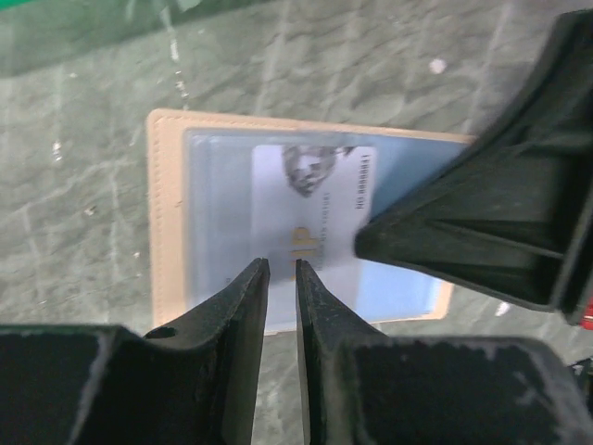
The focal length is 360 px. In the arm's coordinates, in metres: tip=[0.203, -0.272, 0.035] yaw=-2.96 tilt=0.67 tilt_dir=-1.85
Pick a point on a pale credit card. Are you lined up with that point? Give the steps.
Pale credit card: pixel (311, 192)
Where the gripper would land if lowered vertically: (286, 256)
Offset right in the image ≈ 0.011 m
Offset up in the image ≈ 0.028 m
Image right, in the arm's axes = (cos(yaw), sin(yaw)) = (cos(-2.96), sin(-2.96)) = (-0.984, -0.181)
Image up, in the arm's axes = (-sin(yaw), cos(yaw)) = (0.181, -0.984)
Move = offset right × image right + offset up × image up = 0.011 × (-0.984, -0.181) + 0.028 × (0.181, -0.984) = (-0.006, -0.030) m
Goal = tip + move = (0.203, -0.272) + (-0.006, -0.030) = (0.197, -0.302) m
Length of the move = √((-0.006)² + (-0.030)²) = 0.031 m
Lined up (within 0.02 m)? 0.031 ≥ 0.02, so no
